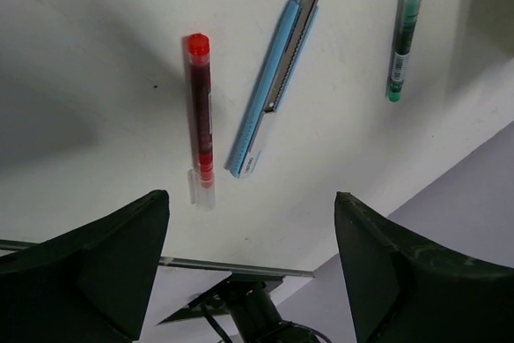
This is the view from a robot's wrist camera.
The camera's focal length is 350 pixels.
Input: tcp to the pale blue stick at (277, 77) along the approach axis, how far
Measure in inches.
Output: Still 2.9 inches.
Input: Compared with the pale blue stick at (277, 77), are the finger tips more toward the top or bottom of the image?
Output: The finger tips are closer to the bottom edge than the pale blue stick at (277, 77).
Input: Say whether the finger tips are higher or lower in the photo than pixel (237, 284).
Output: In the photo, the finger tips appear higher than pixel (237, 284).
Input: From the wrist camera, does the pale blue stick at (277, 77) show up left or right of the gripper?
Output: Right, that's it.
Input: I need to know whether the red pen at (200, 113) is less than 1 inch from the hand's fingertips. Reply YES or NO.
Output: NO
